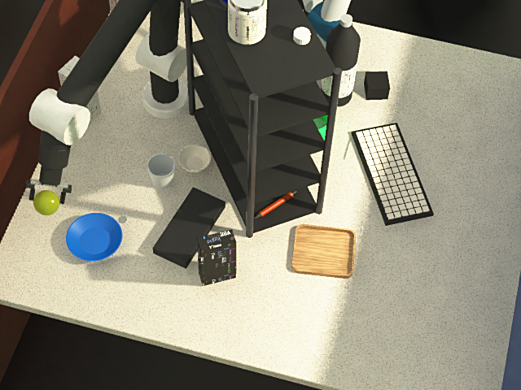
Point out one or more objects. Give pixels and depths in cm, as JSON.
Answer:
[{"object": "tray", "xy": [324, 251], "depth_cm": 269.0}, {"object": "box", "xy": [216, 257], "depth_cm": 252.9}]

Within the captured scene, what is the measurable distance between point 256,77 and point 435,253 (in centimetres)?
74.1

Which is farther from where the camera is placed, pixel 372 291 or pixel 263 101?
pixel 372 291

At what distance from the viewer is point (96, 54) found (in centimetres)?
247.3

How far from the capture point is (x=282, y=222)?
2.73 meters

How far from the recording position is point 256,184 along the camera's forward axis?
2.62m

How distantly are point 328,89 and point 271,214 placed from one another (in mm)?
404

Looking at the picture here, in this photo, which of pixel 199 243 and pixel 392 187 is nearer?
pixel 199 243

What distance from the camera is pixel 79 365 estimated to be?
326.9 cm

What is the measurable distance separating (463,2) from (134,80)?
65.78 inches

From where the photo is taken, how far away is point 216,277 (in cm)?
261.3

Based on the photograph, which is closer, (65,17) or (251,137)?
(251,137)

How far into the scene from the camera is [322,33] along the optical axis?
286.8cm

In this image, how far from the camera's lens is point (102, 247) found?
2.68 metres

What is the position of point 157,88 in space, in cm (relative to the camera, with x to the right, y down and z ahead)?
(-27.4, -28.5, 283.9)

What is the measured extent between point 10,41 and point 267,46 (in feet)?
6.29

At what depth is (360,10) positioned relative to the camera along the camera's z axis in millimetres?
4084

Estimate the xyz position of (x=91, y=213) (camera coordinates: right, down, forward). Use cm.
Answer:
(-42.9, 4.7, 270.9)
